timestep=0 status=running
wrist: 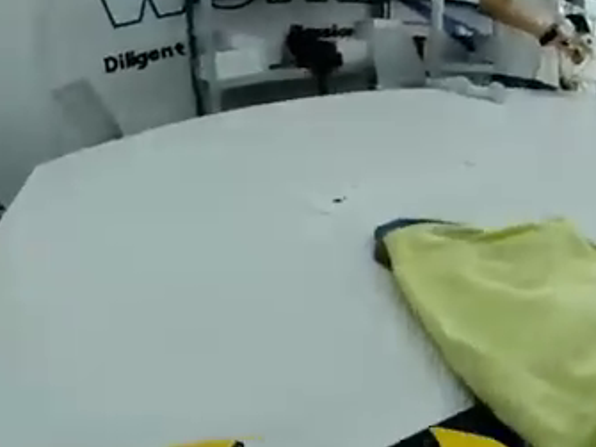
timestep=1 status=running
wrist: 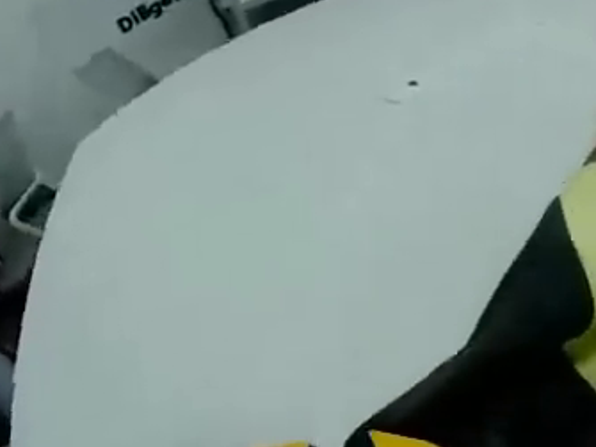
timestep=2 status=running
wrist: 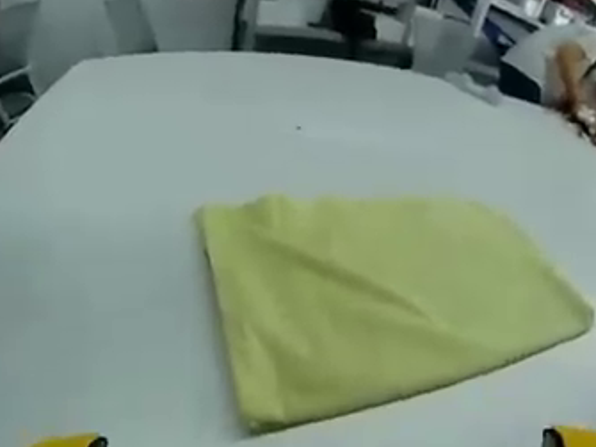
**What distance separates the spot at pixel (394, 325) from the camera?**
27.4 centimetres

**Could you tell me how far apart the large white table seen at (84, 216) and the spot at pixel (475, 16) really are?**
268.7 centimetres

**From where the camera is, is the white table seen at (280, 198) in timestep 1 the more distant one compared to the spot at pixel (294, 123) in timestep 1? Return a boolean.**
false

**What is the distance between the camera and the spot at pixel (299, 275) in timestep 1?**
22.1 centimetres

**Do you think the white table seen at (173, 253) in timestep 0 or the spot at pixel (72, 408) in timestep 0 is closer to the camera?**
the spot at pixel (72, 408) in timestep 0

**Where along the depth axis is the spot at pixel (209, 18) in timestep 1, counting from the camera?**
211.1 centimetres

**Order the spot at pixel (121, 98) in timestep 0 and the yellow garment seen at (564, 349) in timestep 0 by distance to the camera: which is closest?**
the yellow garment seen at (564, 349) in timestep 0

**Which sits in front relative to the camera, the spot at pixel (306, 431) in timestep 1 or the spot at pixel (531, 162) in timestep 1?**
the spot at pixel (306, 431) in timestep 1

